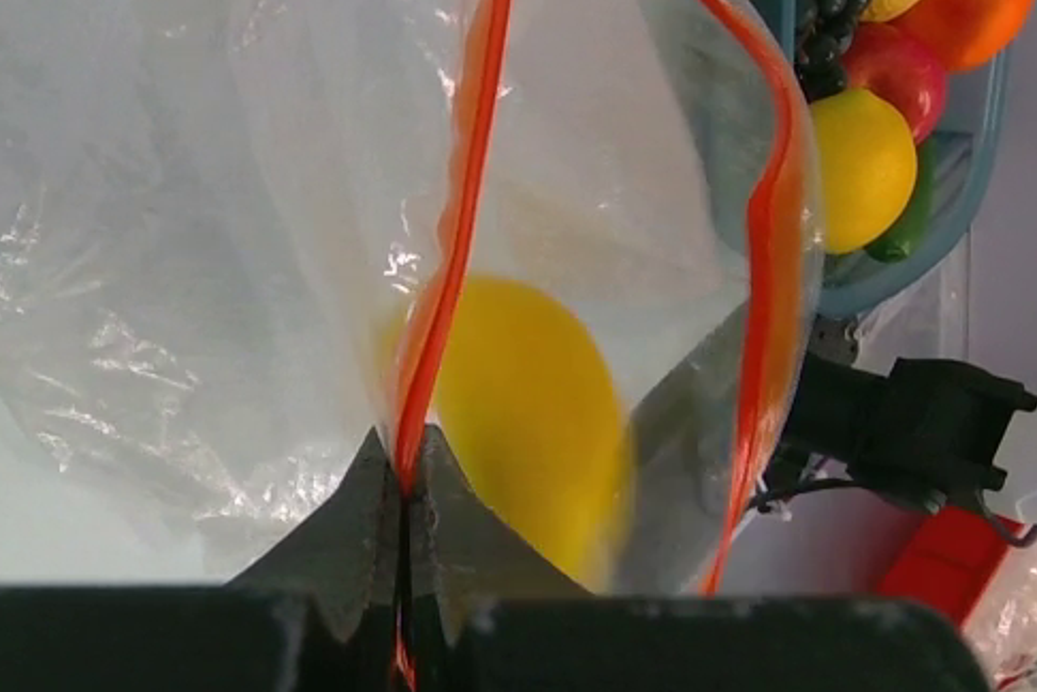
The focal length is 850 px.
[request] how long the round yellow lemon at pixel [869, 163] is? Write numbers in words.
[reply] Seven centimetres.
[request] Which one is deeper in the image, the red fruit at pixel [888, 63] or the bag at pixel [167, 120]?
[reply] The red fruit.
[request] Find the depth of the round yellow lemon at pixel [869, 163]. Write numbers in words.
[reply] Forty centimetres.
